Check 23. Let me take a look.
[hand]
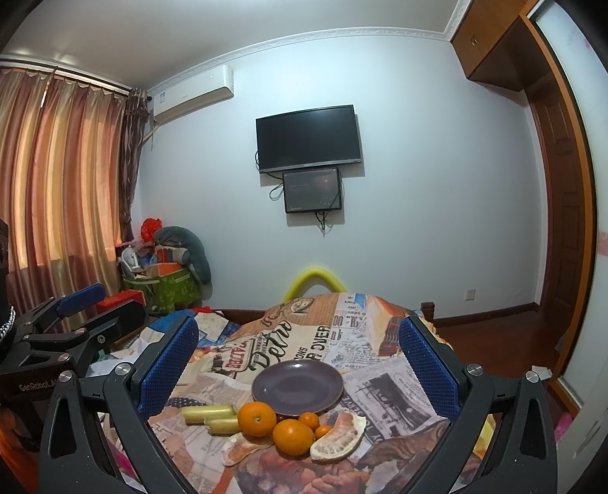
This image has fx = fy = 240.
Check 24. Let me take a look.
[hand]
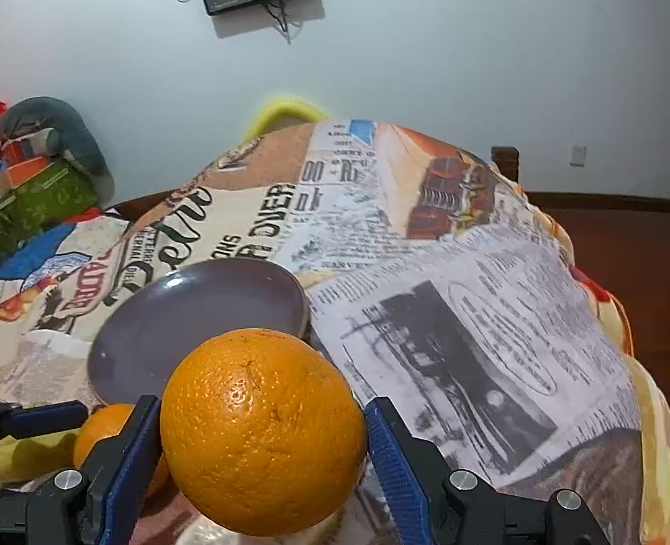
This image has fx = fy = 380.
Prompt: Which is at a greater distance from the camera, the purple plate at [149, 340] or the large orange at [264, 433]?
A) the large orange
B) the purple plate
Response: B) the purple plate

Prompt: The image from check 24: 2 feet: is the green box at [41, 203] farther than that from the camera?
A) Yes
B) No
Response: A) Yes

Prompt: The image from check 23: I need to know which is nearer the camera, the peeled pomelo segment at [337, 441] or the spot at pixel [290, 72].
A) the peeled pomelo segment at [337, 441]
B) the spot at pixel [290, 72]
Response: A) the peeled pomelo segment at [337, 441]

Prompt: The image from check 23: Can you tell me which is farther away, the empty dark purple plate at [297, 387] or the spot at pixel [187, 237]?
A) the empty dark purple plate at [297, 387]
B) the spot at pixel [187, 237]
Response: B) the spot at pixel [187, 237]

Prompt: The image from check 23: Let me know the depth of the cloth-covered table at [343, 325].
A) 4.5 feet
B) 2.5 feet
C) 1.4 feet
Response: B) 2.5 feet

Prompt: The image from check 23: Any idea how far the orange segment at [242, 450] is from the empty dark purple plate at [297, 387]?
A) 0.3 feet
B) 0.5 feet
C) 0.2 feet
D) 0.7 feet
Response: D) 0.7 feet

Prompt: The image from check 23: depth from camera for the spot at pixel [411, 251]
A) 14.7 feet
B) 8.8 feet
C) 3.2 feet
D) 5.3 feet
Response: D) 5.3 feet

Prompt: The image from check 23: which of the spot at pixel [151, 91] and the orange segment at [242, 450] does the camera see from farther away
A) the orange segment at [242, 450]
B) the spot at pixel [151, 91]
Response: B) the spot at pixel [151, 91]

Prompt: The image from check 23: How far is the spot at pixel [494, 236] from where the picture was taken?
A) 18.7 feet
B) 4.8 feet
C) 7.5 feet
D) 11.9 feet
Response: B) 4.8 feet

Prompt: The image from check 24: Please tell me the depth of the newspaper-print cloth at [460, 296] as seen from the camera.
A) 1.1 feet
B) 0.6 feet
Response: A) 1.1 feet

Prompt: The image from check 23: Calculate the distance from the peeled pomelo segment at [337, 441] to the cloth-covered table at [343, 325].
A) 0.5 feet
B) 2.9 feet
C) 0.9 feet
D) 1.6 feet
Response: D) 1.6 feet

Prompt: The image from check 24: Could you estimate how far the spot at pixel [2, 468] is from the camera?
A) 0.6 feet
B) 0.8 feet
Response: A) 0.6 feet

